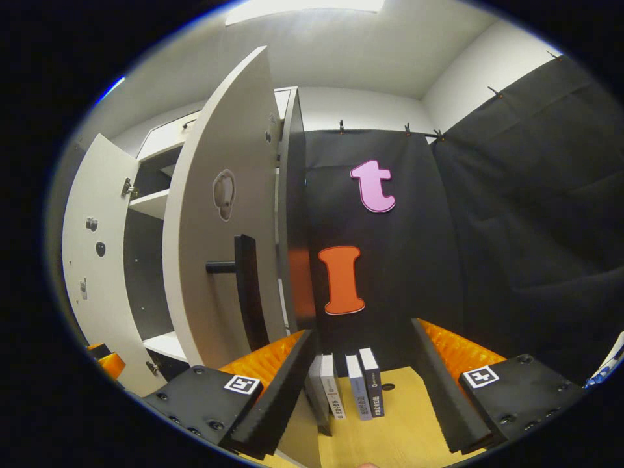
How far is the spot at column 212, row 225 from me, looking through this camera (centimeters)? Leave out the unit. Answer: 15.8
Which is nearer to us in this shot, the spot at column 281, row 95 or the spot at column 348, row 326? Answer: spot at column 281, row 95
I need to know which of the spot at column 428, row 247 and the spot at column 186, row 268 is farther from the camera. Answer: spot at column 428, row 247
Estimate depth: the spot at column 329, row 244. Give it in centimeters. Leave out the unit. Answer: 81.6
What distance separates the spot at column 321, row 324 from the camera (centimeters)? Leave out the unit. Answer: 76.3
